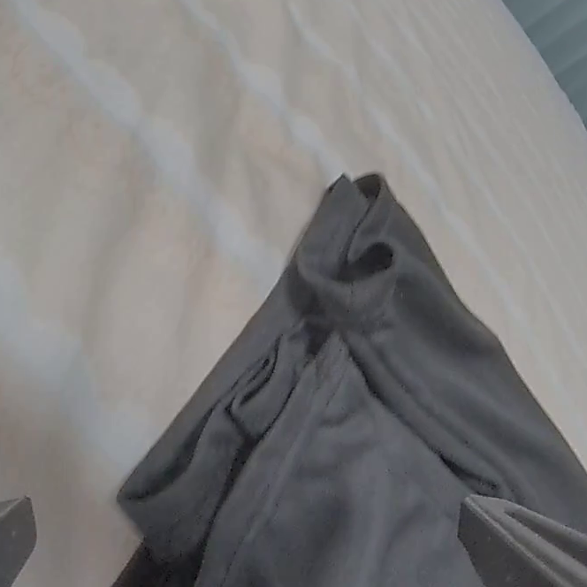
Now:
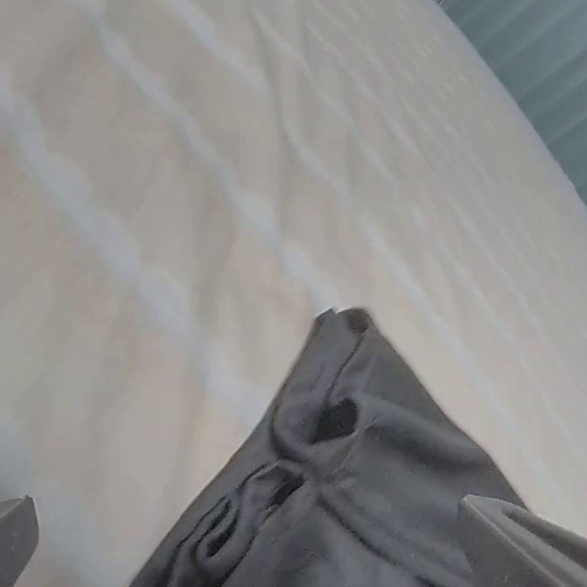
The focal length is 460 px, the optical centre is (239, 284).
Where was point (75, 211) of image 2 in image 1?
[71, 61]
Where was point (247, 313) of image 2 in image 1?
[256, 174]
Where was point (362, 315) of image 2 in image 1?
[375, 179]
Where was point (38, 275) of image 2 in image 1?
[32, 118]
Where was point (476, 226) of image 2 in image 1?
[483, 131]
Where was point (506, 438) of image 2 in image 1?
[518, 337]
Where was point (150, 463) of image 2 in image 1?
[155, 314]
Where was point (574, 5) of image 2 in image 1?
out of view
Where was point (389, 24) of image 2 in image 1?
out of view
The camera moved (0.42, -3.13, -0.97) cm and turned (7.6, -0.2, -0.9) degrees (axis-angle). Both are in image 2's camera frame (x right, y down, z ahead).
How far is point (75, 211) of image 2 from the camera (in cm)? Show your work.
In image 1: (71, 61)
Lens distortion: too large to triangulate
Estimated depth ≈ 16.2 cm
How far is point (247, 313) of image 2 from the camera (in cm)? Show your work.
In image 1: (256, 174)
Lens distortion: small
Without the rotation = (256, 174) rotated by (-7.6, 0.2, 0.9) degrees = (258, 237)
Disparity in y = 237 − 313 = -76 px
Pixels from centre = 237 − 284 = -47 px
Depth = (focal length × move down − pixels from centre × move ahead) ÷ disparity = (460 × (-3.13) − (-47) × (-0.97)) ÷ (-76) = (-1439.8 − 45.59) ÷ (-76) = -1485.39 ÷ (-76) = 19.5 cm
